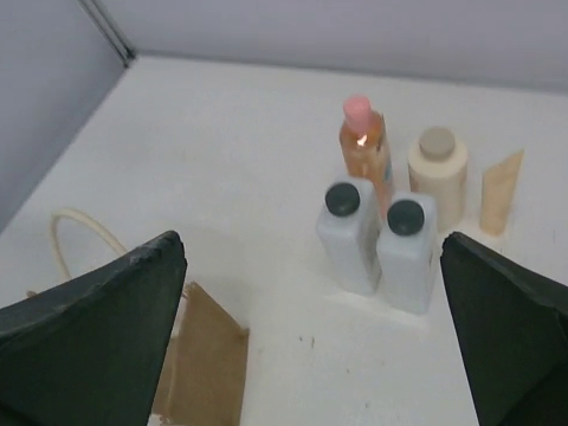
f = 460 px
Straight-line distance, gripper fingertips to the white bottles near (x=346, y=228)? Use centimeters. 31.5
